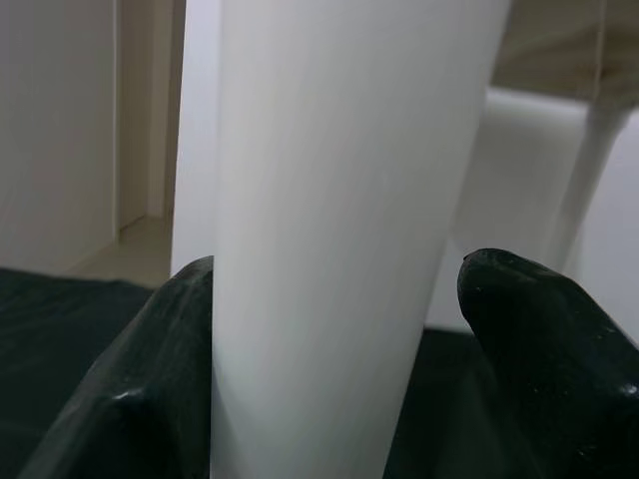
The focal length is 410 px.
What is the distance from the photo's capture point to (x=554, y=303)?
6.6 cm

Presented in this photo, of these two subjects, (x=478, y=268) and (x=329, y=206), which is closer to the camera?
(x=329, y=206)

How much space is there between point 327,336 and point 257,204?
0.023m

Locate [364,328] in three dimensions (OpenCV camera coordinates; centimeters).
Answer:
(0.6, 1.4, 6.4)

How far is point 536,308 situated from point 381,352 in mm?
27

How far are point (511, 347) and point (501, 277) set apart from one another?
0.013m

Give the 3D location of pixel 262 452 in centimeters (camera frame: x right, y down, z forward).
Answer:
(-1.0, 3.5, 6.6)

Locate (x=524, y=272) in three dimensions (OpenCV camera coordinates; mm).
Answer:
(37, 6, 75)

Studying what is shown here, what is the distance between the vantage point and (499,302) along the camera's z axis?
7.9 centimetres

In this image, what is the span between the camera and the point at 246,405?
0.213 ft

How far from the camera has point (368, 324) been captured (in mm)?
64

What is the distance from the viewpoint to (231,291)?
64 millimetres

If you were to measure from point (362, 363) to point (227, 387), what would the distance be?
0.022 meters

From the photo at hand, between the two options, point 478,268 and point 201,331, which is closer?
point 201,331

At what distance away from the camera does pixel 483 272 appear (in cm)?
8.4

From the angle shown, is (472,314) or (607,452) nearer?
(607,452)

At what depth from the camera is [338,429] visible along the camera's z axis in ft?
0.221

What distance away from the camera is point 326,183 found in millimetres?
56

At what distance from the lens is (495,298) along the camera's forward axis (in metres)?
0.080

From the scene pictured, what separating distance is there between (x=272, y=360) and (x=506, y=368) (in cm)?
4.4
